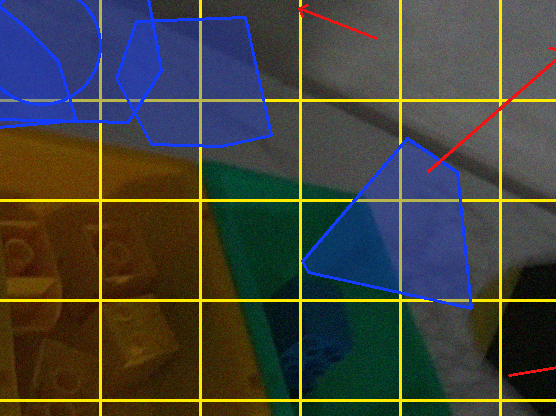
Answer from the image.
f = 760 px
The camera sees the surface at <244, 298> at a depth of 0.351 meters.
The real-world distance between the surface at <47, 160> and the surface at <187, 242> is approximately 0.076 meters.
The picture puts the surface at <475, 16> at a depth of 0.657 meters.
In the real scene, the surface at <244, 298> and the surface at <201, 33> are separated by 0.343 meters, point to point.
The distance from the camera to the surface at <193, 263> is 0.361 meters.
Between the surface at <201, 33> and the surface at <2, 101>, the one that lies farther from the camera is the surface at <201, 33>.
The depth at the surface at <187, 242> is 0.366 meters.
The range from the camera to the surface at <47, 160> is 0.339 meters.
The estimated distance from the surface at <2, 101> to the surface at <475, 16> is 0.399 meters.
